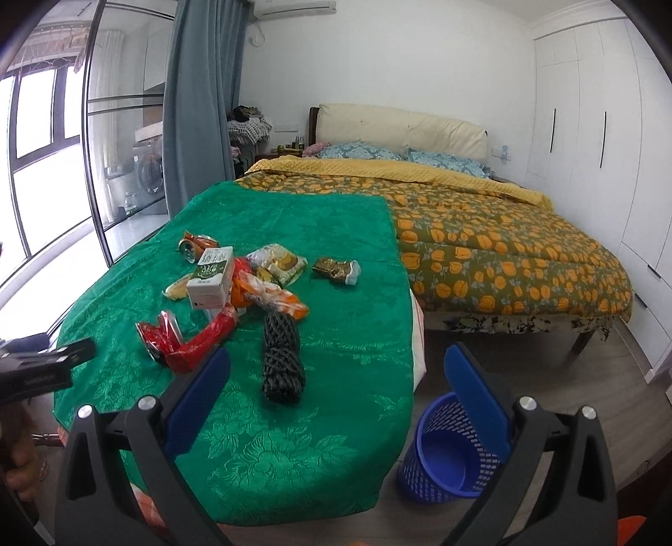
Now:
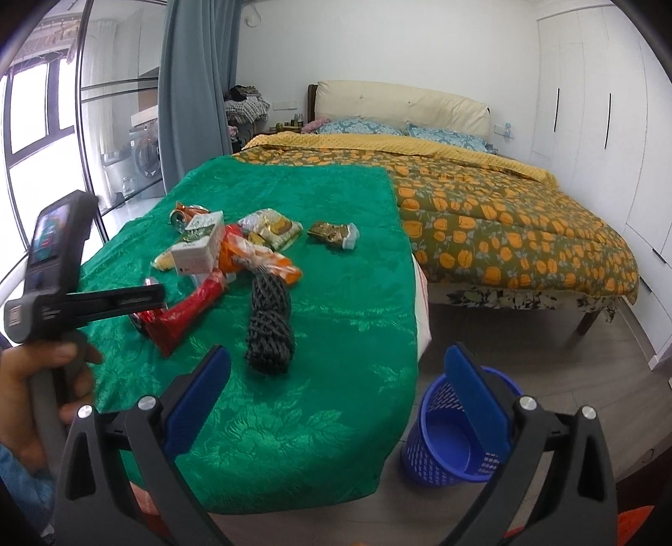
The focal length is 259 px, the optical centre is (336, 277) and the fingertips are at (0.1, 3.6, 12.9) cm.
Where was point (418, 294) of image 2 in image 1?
[414, 328]
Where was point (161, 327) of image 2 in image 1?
[179, 359]
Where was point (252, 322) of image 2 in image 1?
[267, 358]
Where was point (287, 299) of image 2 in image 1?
[297, 335]
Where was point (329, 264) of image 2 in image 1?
[333, 300]
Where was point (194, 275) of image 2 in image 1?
[208, 309]
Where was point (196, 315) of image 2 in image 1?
[212, 348]
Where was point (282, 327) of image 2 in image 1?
[294, 363]
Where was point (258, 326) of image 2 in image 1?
[272, 362]
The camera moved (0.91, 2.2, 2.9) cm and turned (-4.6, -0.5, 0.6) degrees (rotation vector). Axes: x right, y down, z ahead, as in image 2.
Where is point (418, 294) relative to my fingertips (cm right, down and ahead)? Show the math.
Match in image 1: (414, 328)
Lens distortion: too large to triangulate
Estimated depth: about 31.3 cm
Right of the camera: about 10.2 cm
Down from the camera: about 2.2 cm
Offset = (right, down, depth) - fingertips = (10.2, 2.2, 31.3) - (0.1, 3.6, 12.9) = (10.1, -1.4, 18.4) cm
If I closed now, would that point be between the fingertips? no
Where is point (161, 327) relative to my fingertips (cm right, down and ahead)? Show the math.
Match in image 1: (179, 359)
Lens distortion: too large to triangulate
Estimated depth: about 21.4 cm
Right of the camera: about -17.8 cm
Down from the camera: about 5.1 cm
Offset = (right, down, depth) - fingertips = (-17.8, 5.1, 21.4) - (0.1, 3.6, 12.9) = (-17.9, 1.5, 8.5) cm
If I closed now, would that point be between the fingertips? no
